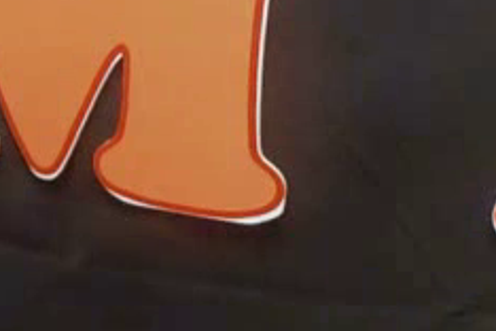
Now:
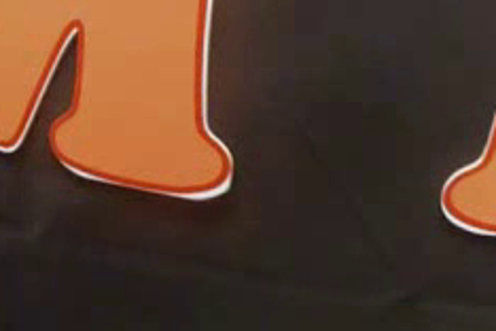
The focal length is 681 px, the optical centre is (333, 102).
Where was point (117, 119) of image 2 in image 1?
[165, 145]
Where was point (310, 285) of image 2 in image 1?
[362, 304]
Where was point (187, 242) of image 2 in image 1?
[236, 266]
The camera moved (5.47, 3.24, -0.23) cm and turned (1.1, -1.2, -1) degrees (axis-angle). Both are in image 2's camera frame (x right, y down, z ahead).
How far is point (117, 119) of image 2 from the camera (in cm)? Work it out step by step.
Same point in image 1: (165, 145)
Lens distortion: too large to triangulate
Depth ≈ 56.1 cm
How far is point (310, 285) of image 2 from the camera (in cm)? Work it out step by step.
Same point in image 1: (362, 304)
Lens distortion: too large to triangulate
Depth ≈ 58.2 cm
